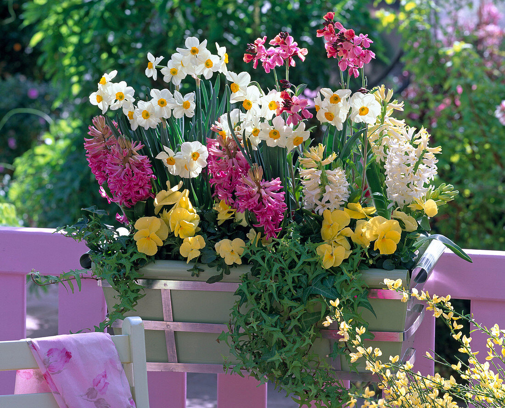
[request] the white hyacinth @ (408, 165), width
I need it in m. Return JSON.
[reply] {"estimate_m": 0.09}
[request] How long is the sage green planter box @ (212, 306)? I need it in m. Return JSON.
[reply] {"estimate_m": 0.60}
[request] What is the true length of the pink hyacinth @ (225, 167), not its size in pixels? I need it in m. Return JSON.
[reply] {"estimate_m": 0.14}
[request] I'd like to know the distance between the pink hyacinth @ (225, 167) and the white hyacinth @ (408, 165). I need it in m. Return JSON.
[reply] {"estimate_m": 0.33}
